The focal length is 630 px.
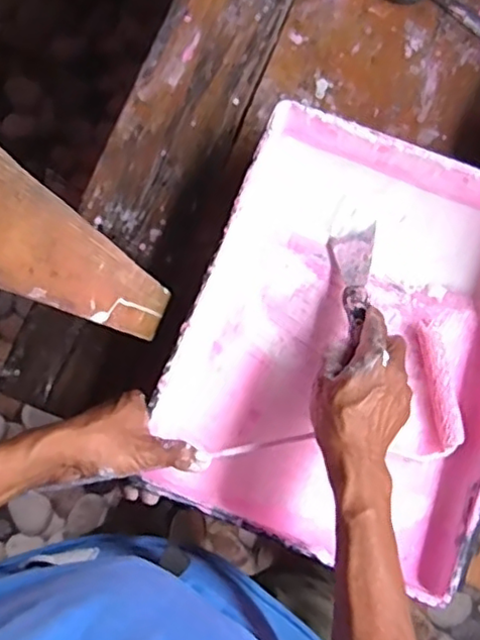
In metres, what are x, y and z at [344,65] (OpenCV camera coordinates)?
(0.110, -0.270, 0.643)

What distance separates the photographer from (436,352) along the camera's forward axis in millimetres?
544

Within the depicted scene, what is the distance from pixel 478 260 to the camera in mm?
588

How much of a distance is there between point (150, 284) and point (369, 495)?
220mm

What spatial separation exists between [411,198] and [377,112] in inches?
4.18

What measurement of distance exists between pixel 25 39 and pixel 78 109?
20.5 cm

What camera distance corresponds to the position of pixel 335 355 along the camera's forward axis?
49.5cm

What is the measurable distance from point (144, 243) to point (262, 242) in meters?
0.12

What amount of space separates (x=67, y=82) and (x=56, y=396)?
3.579 ft

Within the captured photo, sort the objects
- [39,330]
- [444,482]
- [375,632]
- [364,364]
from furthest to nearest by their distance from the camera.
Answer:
[39,330] → [444,482] → [364,364] → [375,632]

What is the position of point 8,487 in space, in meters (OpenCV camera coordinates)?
(-0.156, 0.112, 0.447)

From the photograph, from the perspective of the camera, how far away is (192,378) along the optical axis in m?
0.55

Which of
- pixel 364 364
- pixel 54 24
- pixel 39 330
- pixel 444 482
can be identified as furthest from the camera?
pixel 54 24

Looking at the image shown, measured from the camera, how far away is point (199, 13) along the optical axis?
65.7 cm

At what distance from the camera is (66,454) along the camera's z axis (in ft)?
1.53

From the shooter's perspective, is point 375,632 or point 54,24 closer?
point 375,632

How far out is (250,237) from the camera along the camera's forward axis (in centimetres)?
58.0

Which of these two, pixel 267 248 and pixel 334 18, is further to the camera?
pixel 334 18

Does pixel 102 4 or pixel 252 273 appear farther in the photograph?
pixel 102 4

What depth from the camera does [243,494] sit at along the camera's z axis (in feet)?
1.77

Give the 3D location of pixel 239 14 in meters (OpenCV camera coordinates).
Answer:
(-0.001, -0.329, 0.658)

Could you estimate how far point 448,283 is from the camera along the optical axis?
58.3 cm

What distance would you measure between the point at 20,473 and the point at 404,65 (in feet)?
1.74
